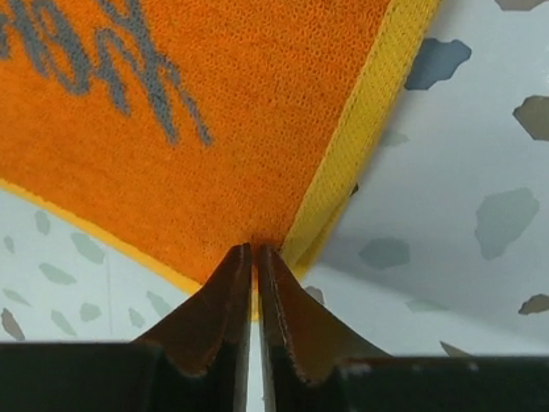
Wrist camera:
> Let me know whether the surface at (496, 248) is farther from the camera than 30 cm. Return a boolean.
False
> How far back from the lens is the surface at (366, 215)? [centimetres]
14.4 cm.
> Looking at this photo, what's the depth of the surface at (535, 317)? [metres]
0.143 m.
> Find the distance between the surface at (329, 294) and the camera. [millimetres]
163 mm.
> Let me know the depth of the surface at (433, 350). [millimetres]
161 mm.
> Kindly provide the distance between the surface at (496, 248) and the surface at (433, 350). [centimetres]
4.3 cm.
